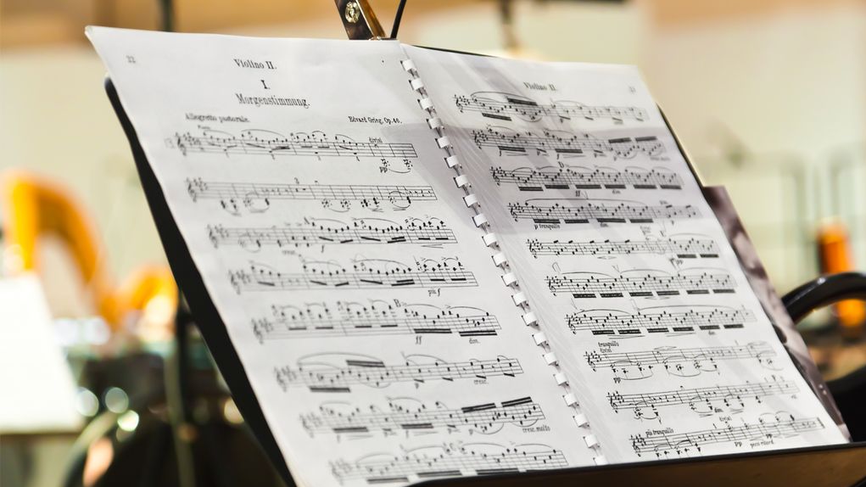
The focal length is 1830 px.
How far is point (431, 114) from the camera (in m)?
1.057
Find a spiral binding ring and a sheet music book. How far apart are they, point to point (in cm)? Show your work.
Spiral binding ring: at (500, 258), depth ≈ 102.6 cm
Sheet music book: at (459, 262), depth ≈ 101.2 cm
Difference in the image plane ≈ 2.3 cm
Depth difference = 102.6 - 101.2 = 1.4 cm
Distance = √(difference in the image plane² + depth difference²) = √(2.3² + 1.4²) = 2.7 cm
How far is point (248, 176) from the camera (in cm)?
97.1
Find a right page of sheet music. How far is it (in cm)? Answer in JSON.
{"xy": [621, 259], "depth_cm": 107.0}
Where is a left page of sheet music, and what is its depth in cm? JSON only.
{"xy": [341, 260], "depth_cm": 96.9}
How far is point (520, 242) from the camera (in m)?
1.040
